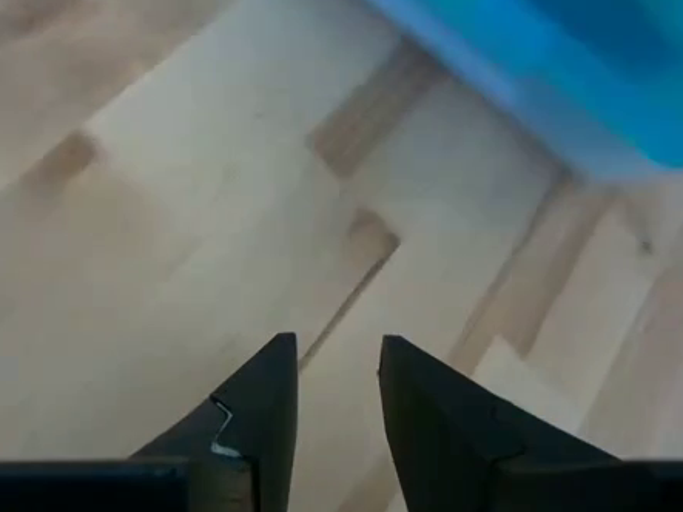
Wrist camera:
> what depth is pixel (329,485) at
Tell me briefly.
The range from the camera to pixel (329,485) is 13.8 cm.
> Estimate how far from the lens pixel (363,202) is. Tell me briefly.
The distance from the camera to pixel (363,202) is 16.7 cm.
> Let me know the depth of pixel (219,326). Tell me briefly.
From the lens, pixel (219,326) is about 13.8 cm away.
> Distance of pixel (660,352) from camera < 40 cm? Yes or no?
yes
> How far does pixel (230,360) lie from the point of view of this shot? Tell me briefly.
The z-distance from the camera to pixel (230,360) is 13.7 cm.
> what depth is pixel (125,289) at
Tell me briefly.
Pixel (125,289) has a depth from the camera of 13.0 cm.
